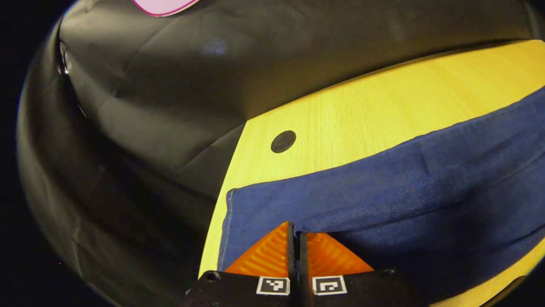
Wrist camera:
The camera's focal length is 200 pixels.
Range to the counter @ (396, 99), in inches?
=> 10.1 in, roughly.
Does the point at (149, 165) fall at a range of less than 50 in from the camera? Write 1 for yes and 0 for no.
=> 1
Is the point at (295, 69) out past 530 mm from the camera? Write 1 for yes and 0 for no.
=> 0
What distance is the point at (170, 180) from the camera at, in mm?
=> Roughly 613 mm from the viewpoint.
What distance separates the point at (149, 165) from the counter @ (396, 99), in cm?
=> About 72.5 cm apart.
